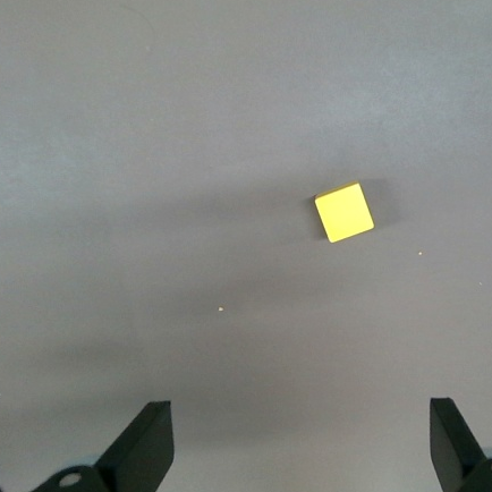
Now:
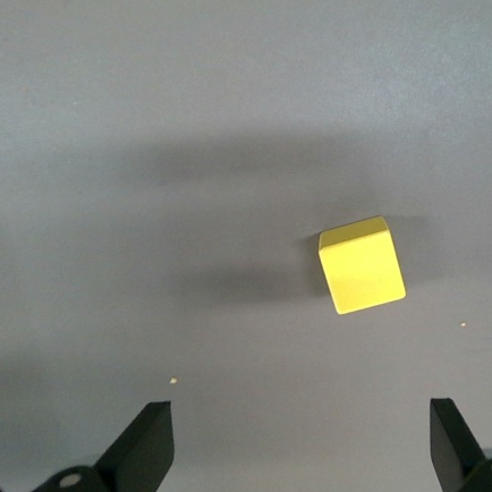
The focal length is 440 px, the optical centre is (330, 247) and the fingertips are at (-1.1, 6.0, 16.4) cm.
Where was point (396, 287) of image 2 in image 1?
[367, 222]
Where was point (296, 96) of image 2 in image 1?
[294, 105]
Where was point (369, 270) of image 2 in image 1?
[348, 211]
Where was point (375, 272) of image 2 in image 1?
[352, 212]
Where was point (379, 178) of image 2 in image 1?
[352, 155]
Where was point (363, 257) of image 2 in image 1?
[344, 203]
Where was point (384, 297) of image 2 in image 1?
[360, 229]
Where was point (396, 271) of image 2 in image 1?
[366, 212]
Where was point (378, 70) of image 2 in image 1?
[346, 84]
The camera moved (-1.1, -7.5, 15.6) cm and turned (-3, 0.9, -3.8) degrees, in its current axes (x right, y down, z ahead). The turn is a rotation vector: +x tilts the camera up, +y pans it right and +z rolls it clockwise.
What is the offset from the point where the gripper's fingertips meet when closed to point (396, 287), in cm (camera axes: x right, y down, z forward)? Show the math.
Same point in image 1: (367, 222)
Lens distortion: small
Corrected for the turn = (367, 222) rotated by (3, -0.9, 3.8) degrees = (363, 201)
Shift in y = 201 − 287 = -86 px
Pixels from centre = 201 − 247 = -46 px
Depth = (focal length × move down − pixels from centre × move ahead) / shift = (440 × (-7.5) − (-46) × 15.6) / (-86) = (-3300 − (-717.6)) / (-86) = -2582.4 / (-86) = 30.0 cm
Right of the camera = (x − centre x) × depth / focal length = (396 − 330) × 30.0 / 440 = 4.5 cm
Down from the camera = (y − centre y) × depth / focal length = (287 − 247) × 30.0 / 440 = 2.7 cm
Offset = (right, down, depth) − fingertips = (4.5, 2.7, 30.0) − (-1.1, 6.0, 16.4) = (5.6, -3.3, 13.6) cm
Between the fingers? no
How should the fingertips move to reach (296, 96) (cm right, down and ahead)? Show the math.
Same point in image 1: (294, 105)
Lens distortion: small, but the parallax is too slight for a reliable depth
Depth ≈ 30.6 cm
Right of the camera = (x − centre x) × depth / focal length = (296 − 330) × 30.6 / 440 = -2.4 cm
Down from the camera = (y − centre y) × depth / focal length = (96 − 247) × 30.6 / 440 = -10.5 cm
Offset = (right, down, depth) − fingertips = (-2.4, -10.5, 30.6) − (-1.1, 6.0, 16.4) = (-1.3, -16.5, 14.2) cm
Between the fingers? no
